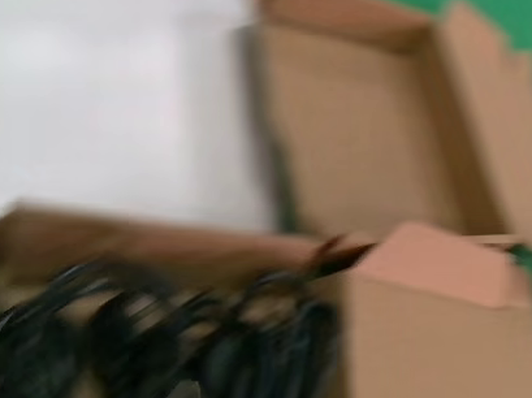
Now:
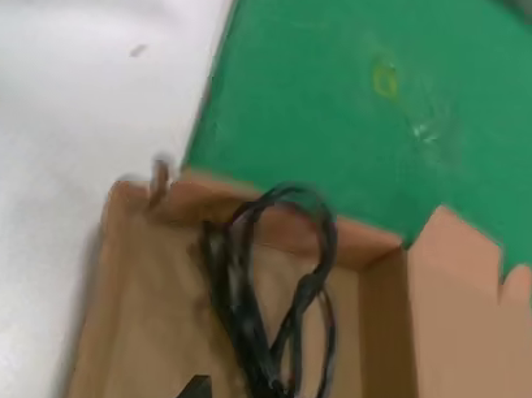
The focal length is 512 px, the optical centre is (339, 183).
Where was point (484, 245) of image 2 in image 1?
[494, 29]
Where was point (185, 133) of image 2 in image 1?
out of view
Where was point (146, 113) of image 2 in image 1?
out of view
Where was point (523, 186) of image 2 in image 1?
[515, 1]
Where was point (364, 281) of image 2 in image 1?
[415, 57]
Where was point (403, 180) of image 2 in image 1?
out of view
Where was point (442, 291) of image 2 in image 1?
[472, 55]
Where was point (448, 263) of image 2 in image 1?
[471, 37]
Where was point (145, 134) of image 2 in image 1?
out of view
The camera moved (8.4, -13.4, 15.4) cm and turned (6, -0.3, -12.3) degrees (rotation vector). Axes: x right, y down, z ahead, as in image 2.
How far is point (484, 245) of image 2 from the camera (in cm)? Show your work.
In image 1: (494, 29)
Lens distortion: small
Corrected for the turn = (494, 29) rotated by (-6, 0.3, 12.3) degrees = (517, 121)
Parallax in y = 121 - 245 = -124 px
Pixels from centre = 121 - 183 = -62 px
Depth = (focal length * move down - pixels from centre * move ahead) / parallax = (512 * (-13.4) - (-62) * 15.4) / (-124) = (-6860.8 - (-954.8)) / (-124) = -5906 / (-124) = 47.6 cm
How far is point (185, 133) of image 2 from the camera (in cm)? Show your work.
In image 1: out of view, so can't triangulate
Depth: about 37.5 cm
